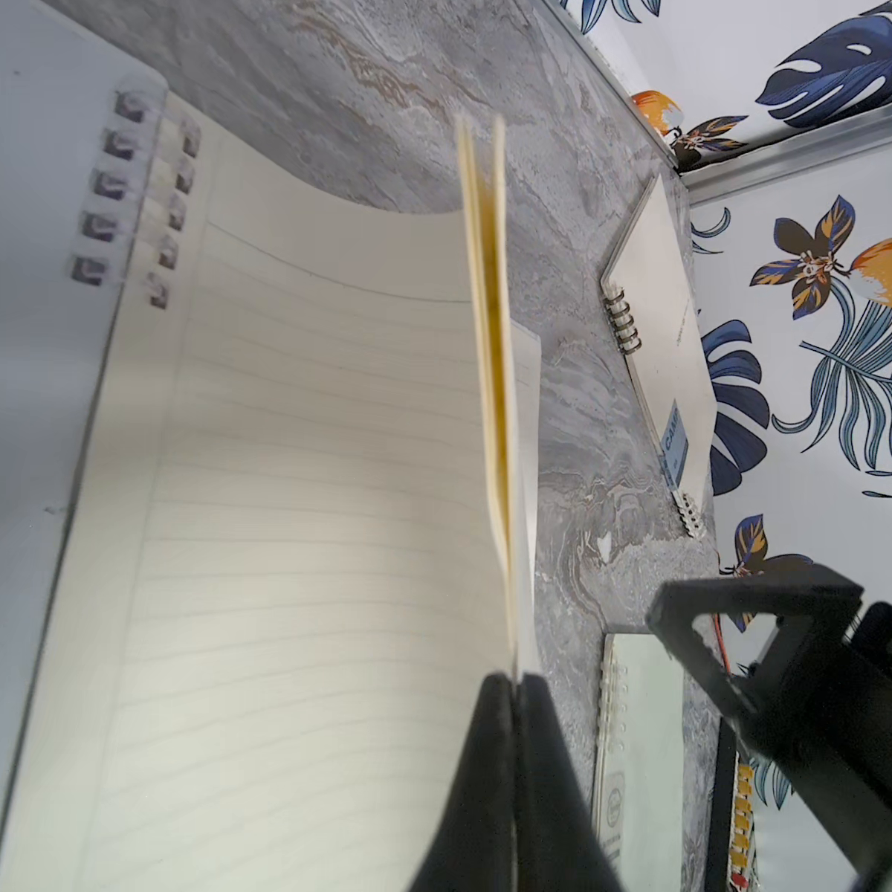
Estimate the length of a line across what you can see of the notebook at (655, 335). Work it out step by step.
True size ≈ 26.8 cm
Edge pixels: (630, 218), (700, 536)
Apparent size = √((700 − 630)² + (536 − 218)²) = 326 px
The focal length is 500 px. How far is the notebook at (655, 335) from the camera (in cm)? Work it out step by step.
Depth = focal length × true size ÷ apparent size = 500 × 26.8 ÷ 326 = 41.1 cm
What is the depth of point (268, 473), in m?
0.142
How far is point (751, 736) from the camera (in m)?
0.201
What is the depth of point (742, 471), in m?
0.618
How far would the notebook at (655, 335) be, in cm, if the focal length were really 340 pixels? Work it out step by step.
Depth = focal length × true size ÷ apparent size = 340 × 26.8 ÷ 326 = 28.0 cm
